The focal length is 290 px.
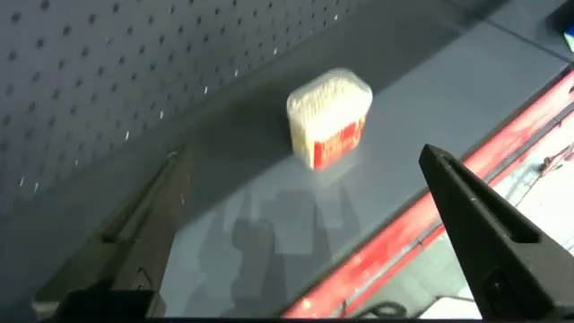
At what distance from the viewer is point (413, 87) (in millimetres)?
407

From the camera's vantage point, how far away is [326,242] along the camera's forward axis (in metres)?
0.319

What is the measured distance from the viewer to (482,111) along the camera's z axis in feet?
1.208

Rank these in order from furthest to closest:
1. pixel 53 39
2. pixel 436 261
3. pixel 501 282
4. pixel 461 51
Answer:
pixel 436 261 > pixel 461 51 > pixel 53 39 > pixel 501 282

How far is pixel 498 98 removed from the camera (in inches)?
14.78

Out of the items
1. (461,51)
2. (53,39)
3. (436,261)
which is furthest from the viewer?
(436,261)

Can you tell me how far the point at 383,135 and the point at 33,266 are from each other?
1.486ft

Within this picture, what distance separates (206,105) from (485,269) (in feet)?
1.375

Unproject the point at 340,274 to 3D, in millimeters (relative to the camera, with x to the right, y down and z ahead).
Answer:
(58, 112, 310)

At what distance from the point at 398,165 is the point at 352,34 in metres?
0.255

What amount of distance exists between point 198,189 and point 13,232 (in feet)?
0.805

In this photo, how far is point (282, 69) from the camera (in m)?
0.464

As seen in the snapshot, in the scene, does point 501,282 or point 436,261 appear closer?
point 501,282

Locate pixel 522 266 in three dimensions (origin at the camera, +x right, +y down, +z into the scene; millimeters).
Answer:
(59, 25, 73)

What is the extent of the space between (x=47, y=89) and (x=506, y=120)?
0.534 meters

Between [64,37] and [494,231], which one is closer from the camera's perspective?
[494,231]

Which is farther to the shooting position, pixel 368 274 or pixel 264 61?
pixel 264 61

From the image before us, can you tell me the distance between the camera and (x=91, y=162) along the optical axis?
40.9cm

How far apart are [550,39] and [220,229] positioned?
1.714ft

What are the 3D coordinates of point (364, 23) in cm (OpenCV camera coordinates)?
(13.4, -24.1, 49.7)

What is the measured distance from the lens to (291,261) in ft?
1.030

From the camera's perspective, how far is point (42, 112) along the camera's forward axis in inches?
13.27

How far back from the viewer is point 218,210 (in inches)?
14.01
